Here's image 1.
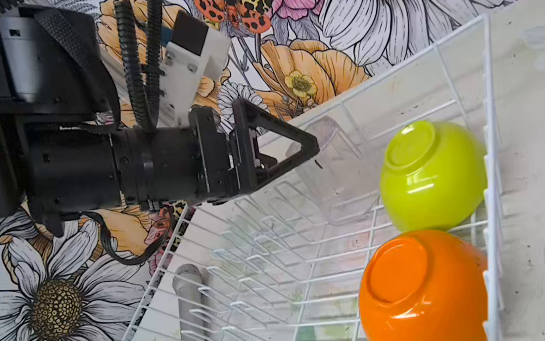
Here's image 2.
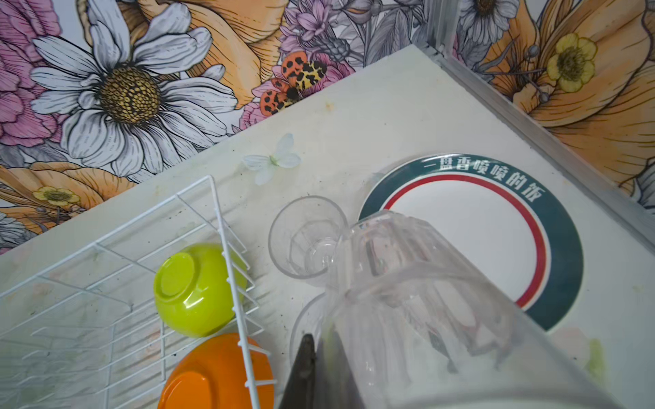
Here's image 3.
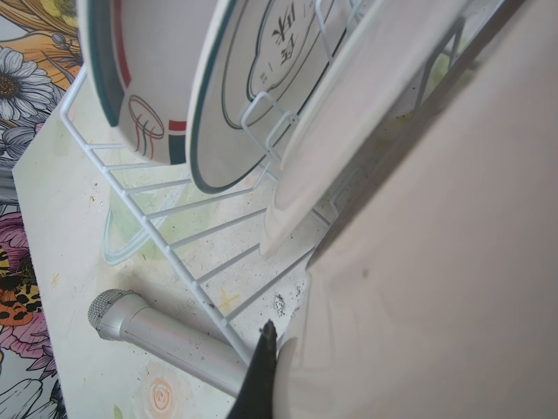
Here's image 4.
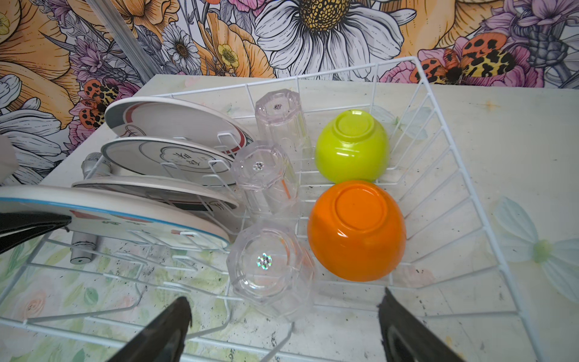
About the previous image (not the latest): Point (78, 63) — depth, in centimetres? 40 cm.
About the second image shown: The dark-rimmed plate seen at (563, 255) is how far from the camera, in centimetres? 20 cm.
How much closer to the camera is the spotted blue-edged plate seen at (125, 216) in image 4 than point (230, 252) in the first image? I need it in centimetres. 49 cm.
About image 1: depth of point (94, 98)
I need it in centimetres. 29 cm.
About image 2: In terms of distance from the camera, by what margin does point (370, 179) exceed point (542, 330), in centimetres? 15 cm.
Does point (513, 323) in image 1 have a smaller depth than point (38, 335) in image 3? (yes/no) Yes.
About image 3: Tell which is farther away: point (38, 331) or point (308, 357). Point (38, 331).
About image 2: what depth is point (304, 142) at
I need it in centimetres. 41 cm.
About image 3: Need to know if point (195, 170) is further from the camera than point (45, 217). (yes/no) No.
